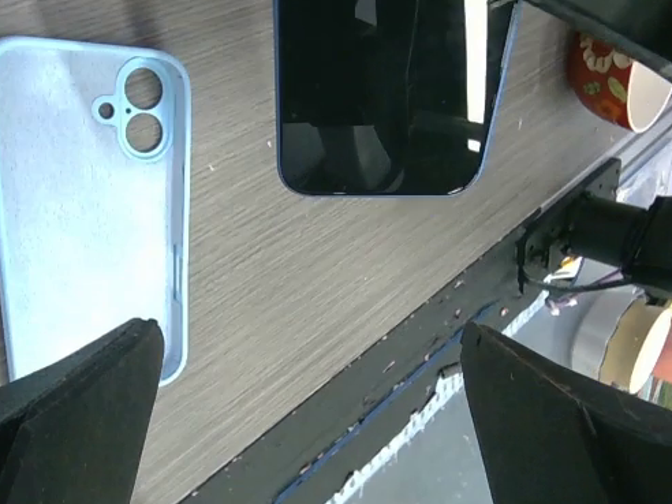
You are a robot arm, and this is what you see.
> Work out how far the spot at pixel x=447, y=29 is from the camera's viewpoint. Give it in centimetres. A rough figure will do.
Maybe 15 centimetres.
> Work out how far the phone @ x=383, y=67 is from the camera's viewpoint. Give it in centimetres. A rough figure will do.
Maybe 16 centimetres.
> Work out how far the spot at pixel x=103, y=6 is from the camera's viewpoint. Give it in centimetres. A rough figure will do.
Maybe 20 centimetres.
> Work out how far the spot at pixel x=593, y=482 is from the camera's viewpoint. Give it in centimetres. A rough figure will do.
Maybe 8 centimetres.
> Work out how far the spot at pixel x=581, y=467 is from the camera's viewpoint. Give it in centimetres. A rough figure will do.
Maybe 8 centimetres.
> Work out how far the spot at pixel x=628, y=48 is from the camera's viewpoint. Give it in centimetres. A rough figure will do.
Maybe 15 centimetres.
